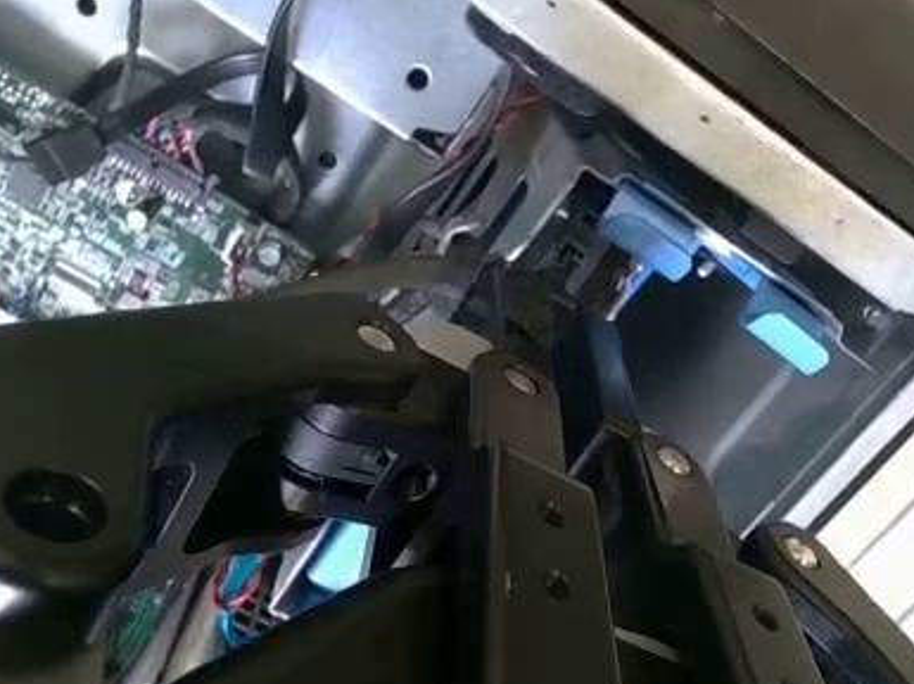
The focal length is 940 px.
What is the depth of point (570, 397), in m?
0.135
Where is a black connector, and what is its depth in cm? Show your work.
Location: (67, 153)
Edges: (33, 167), (101, 139)
Size in the image = sqrt((101 - 33)**2 + (167 - 139)**2) = 74 px
True size ~ 2.0 cm
Distance from the camera = focal length * true size / size in the image = 940 * 2.0 / 74 = 25.4 cm
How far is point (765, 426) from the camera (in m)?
0.204
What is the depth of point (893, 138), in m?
0.141
